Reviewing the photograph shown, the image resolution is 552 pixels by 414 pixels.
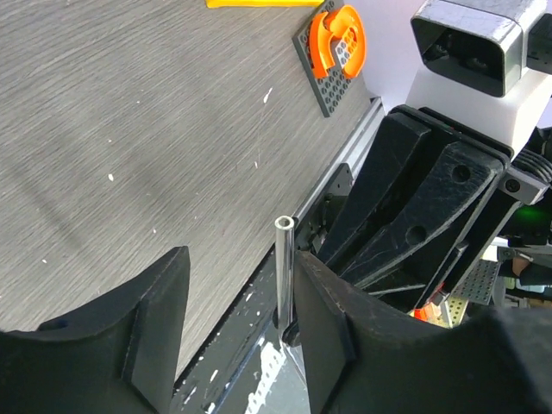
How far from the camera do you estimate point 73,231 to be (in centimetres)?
26.7

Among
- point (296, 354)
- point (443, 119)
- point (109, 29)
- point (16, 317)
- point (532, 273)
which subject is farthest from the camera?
point (532, 273)

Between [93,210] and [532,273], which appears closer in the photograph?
[93,210]

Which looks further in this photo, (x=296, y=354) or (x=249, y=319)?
(x=296, y=354)

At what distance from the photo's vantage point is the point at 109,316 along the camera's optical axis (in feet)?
0.24

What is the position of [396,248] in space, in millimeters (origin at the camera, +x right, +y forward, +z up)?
(55, 177, -19)

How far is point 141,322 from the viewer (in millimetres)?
78

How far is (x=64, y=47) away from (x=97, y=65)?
1.06 inches

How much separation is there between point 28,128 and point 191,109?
15.4cm

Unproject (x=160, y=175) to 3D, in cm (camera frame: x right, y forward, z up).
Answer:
(-10.5, 33.1, 2.9)

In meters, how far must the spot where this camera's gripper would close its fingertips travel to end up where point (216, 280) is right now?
0.25

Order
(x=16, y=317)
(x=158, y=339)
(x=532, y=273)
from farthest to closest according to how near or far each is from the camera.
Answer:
(x=532, y=273)
(x=16, y=317)
(x=158, y=339)

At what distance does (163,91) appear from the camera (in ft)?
1.09

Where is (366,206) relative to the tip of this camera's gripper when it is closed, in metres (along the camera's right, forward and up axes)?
(0.060, 0.039, 0.019)

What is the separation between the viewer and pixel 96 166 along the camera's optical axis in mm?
281

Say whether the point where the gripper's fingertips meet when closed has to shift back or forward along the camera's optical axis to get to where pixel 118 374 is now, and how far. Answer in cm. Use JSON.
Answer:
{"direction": "back", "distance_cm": 8.4}

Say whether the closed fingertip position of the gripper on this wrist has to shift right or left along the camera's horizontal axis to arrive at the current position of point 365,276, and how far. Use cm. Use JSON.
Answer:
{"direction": "right", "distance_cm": 5.7}

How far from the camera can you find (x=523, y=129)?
0.17 m

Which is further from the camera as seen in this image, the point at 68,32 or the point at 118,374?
the point at 68,32

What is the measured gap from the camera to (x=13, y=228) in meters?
0.23

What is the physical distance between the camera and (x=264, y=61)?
17.84 inches

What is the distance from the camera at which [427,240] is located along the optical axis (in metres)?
0.17

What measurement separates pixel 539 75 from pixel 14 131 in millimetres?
293

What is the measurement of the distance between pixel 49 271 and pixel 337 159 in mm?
455

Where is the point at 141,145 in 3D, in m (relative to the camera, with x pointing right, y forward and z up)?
(-0.116, 0.315, 0.054)

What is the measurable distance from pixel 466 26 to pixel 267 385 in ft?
1.42

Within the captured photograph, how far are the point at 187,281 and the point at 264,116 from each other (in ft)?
1.13
